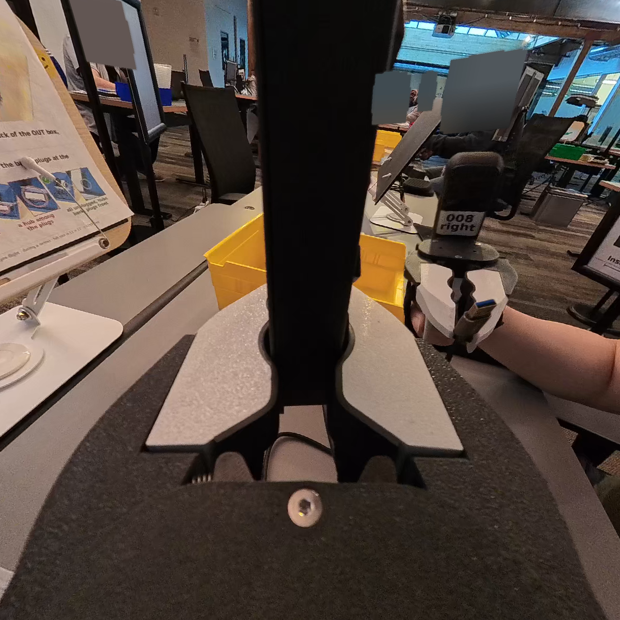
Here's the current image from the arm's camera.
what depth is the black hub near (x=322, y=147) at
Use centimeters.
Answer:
Close to 5.1 cm.
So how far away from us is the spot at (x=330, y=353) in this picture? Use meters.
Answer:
0.086 m, roughly.
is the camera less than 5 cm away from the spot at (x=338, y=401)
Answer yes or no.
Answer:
No
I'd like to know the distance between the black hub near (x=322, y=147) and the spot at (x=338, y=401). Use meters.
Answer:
About 0.057 m apart.
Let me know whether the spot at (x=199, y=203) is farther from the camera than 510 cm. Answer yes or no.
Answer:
No
